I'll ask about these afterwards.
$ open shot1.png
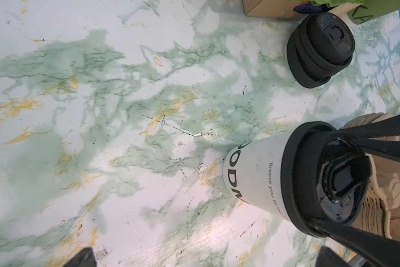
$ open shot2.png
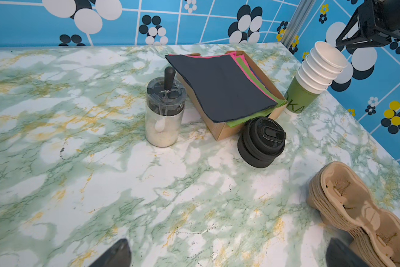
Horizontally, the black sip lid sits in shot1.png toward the right.
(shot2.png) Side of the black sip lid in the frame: right.
